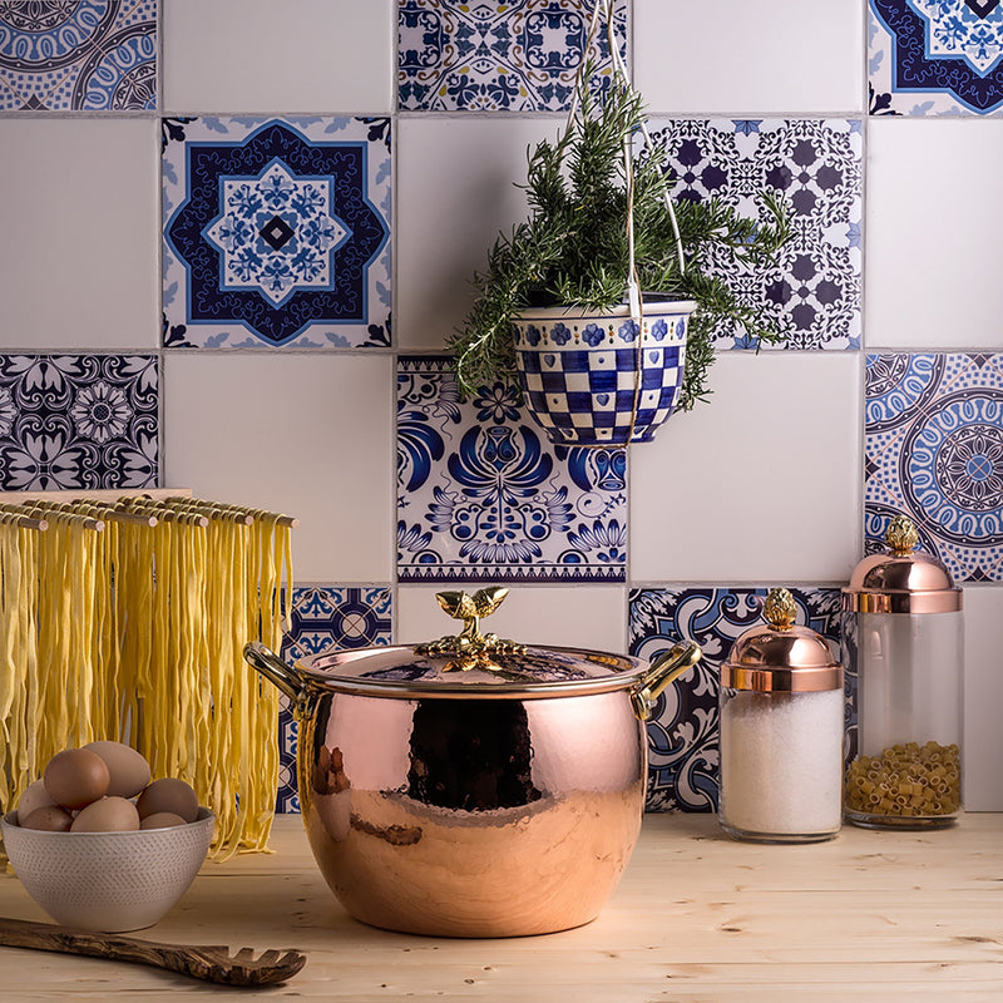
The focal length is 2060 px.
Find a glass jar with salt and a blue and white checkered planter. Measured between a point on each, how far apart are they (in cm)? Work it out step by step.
Glass jar with salt: pixel (781, 731), depth ≈ 164.9 cm
Blue and white checkered planter: pixel (602, 370), depth ≈ 166.1 cm
Gap in the image plane ≈ 32.3 cm
Depth gap = 166.1 - 164.9 = 1.2 cm
Straight-line distance = √(gap in the image plane² + depth gap²) = √(32.3² + 1.2²) = 32.3 cm
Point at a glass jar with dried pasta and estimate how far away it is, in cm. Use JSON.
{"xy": [904, 686], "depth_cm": 174.1}
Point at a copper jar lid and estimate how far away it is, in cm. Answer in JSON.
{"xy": [781, 655], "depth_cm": 164.7}
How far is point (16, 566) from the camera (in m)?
1.535
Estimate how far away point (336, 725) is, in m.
1.439
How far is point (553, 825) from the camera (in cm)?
140.2
